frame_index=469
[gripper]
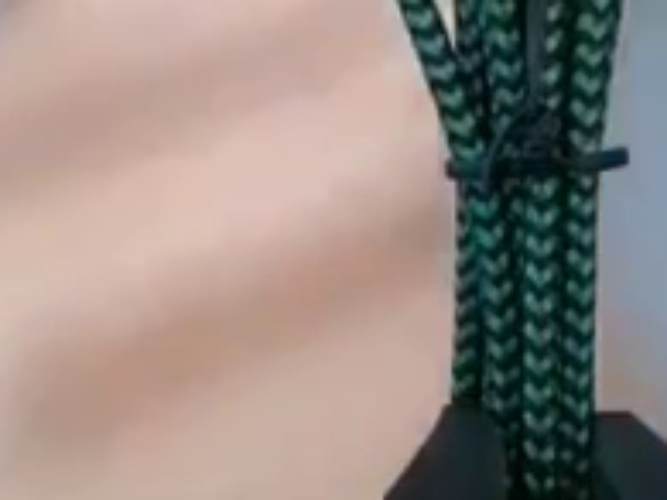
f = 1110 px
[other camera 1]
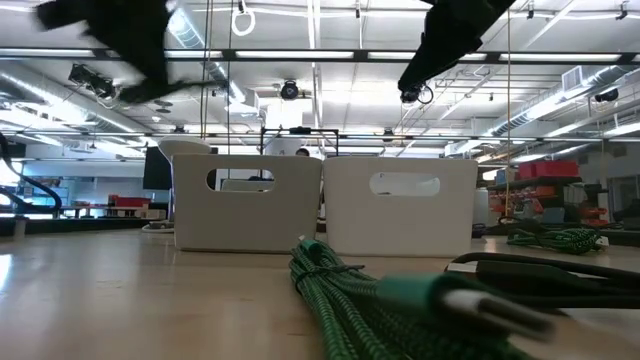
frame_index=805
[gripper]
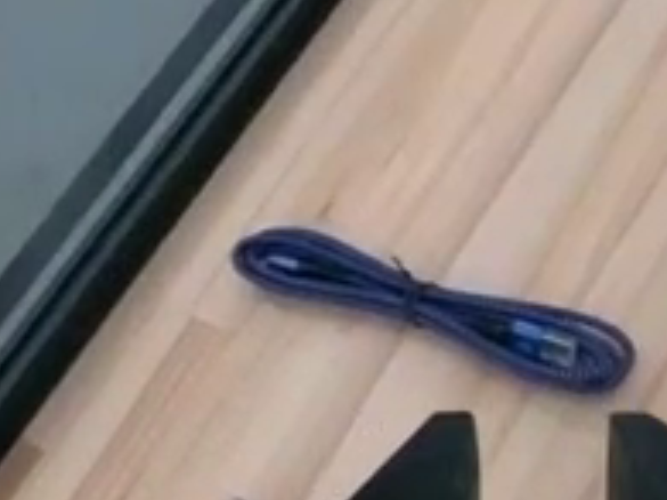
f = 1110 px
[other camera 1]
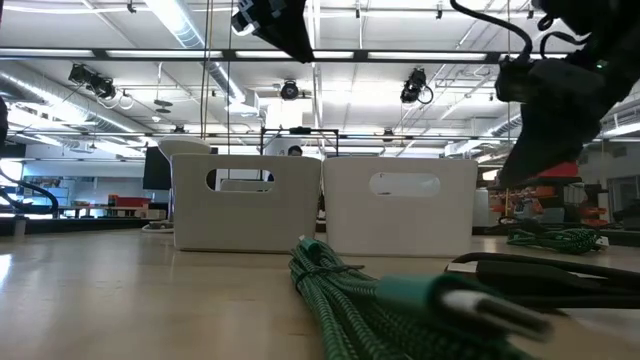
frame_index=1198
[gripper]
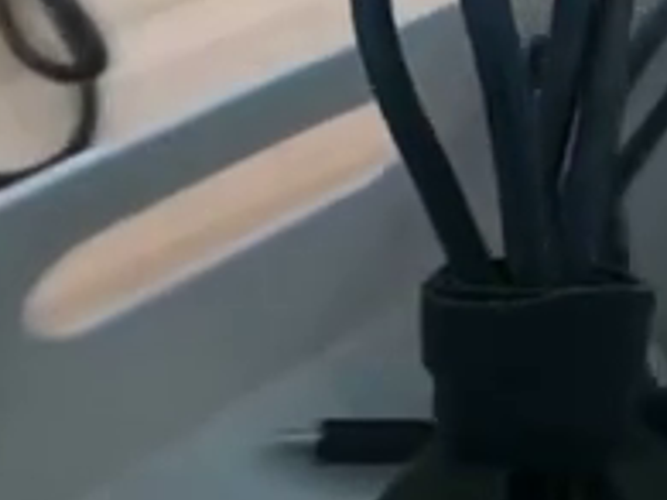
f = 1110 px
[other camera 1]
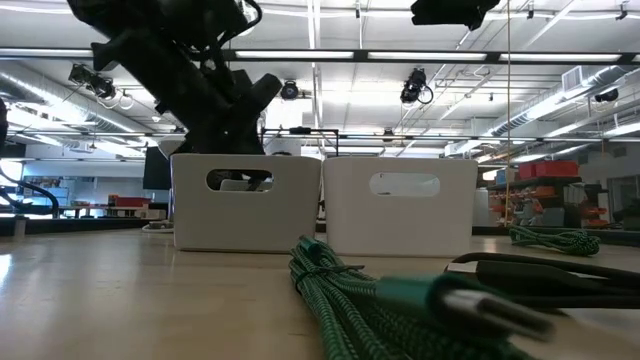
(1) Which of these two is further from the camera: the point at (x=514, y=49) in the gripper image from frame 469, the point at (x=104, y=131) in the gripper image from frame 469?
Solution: The point at (x=104, y=131) in the gripper image from frame 469.
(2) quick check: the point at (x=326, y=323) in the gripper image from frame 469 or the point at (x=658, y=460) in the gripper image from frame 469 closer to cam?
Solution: The point at (x=658, y=460) in the gripper image from frame 469.
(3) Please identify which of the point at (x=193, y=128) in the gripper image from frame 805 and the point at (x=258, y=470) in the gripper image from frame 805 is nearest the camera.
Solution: The point at (x=258, y=470) in the gripper image from frame 805.
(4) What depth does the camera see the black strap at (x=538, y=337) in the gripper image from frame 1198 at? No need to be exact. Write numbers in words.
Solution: Nine centimetres.
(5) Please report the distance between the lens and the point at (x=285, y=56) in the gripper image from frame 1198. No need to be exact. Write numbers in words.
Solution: Twenty-three centimetres.
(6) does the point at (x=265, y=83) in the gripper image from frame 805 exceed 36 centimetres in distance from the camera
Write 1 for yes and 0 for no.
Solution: 1
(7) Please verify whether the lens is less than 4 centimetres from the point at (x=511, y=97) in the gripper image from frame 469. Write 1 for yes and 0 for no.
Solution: 0
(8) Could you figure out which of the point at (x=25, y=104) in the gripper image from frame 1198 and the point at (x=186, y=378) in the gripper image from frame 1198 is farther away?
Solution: The point at (x=25, y=104) in the gripper image from frame 1198.
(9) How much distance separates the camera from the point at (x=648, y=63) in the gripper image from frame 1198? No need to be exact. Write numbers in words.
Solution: Fifteen centimetres.
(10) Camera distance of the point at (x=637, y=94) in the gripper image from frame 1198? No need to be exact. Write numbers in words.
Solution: Fifteen centimetres.
